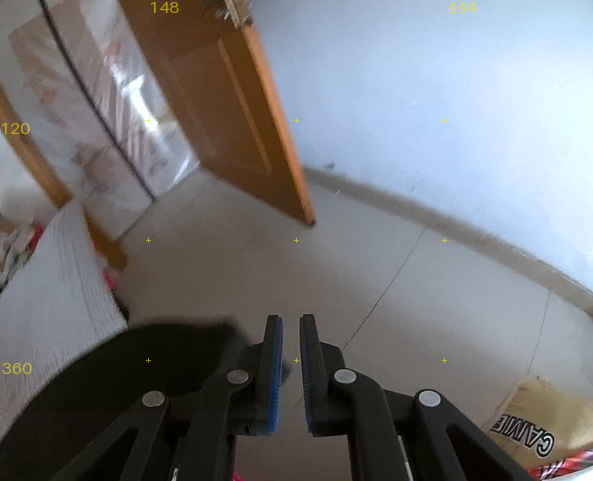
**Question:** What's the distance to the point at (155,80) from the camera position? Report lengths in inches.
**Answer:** 51.8 inches

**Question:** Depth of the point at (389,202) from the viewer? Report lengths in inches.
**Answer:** 43.8 inches

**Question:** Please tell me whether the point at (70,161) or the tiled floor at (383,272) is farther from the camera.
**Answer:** the point at (70,161)

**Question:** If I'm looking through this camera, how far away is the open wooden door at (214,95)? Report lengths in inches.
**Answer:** 38.3 inches

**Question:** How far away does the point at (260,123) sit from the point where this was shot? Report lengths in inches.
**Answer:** 35.7 inches

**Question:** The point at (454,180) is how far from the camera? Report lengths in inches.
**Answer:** 32.6 inches

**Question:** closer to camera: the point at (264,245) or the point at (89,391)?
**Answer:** the point at (89,391)

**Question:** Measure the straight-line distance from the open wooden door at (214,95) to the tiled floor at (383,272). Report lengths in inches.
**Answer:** 38.5 inches

